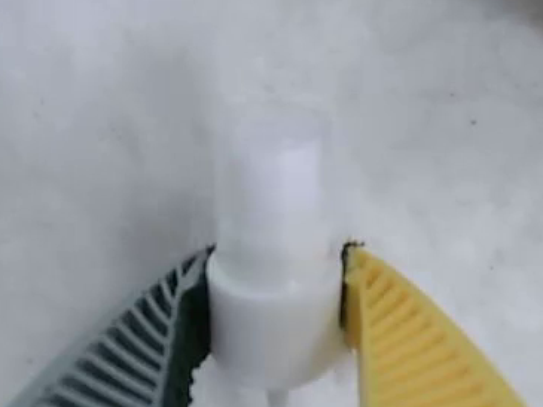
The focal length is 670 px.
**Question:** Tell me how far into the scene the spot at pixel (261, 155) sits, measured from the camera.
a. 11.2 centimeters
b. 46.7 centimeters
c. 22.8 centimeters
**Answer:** a

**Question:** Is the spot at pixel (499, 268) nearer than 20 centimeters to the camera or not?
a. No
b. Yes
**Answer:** b

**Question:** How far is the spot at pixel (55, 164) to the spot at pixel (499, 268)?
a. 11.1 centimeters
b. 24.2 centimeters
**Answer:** a

